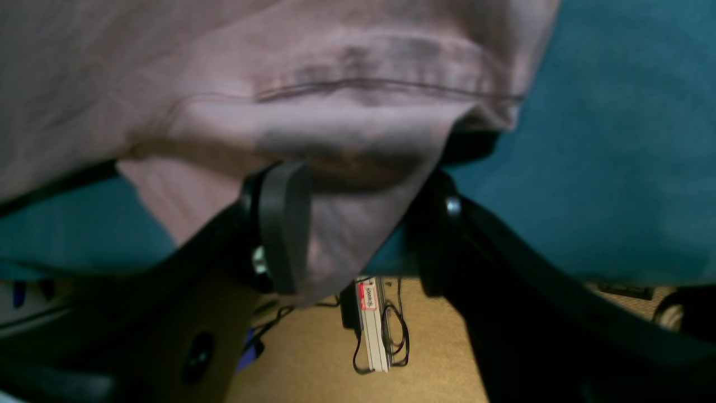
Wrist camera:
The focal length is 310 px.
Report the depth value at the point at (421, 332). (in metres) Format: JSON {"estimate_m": 0.893}
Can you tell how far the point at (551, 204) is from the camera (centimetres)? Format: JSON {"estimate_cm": 10.1}
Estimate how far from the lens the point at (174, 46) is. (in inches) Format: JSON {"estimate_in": 6.3}
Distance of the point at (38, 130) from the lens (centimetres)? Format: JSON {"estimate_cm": 22.0}
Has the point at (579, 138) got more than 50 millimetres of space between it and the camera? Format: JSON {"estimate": true}
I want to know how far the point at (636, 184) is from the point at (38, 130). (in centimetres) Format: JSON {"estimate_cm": 34.6}
